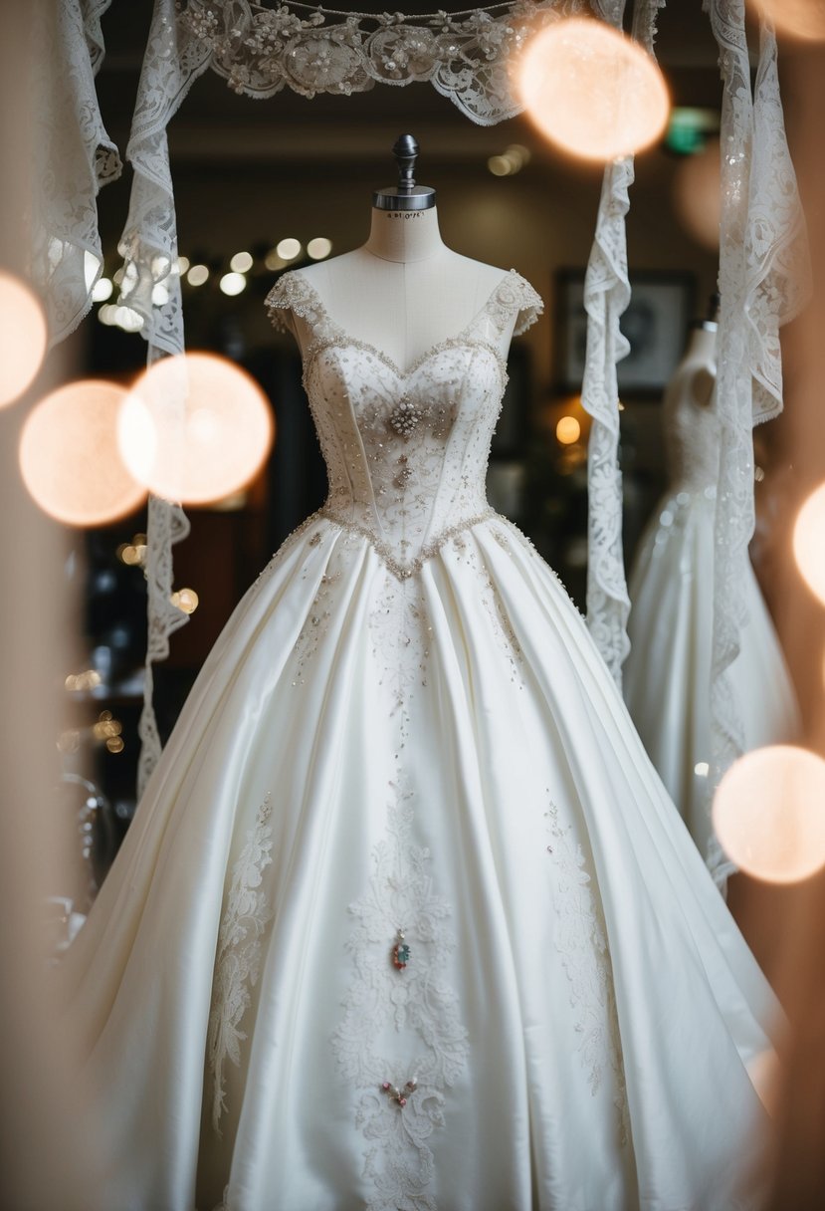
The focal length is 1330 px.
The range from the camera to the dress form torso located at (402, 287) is 2.31m.
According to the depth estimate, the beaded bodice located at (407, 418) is 2.23m from the camera.
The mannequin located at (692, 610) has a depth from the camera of 2.97m.
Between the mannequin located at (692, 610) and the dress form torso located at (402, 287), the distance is 1.08m.
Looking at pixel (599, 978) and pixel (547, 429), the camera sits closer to pixel (599, 978).
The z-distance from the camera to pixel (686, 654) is 2.95m.
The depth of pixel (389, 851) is 2.00m.
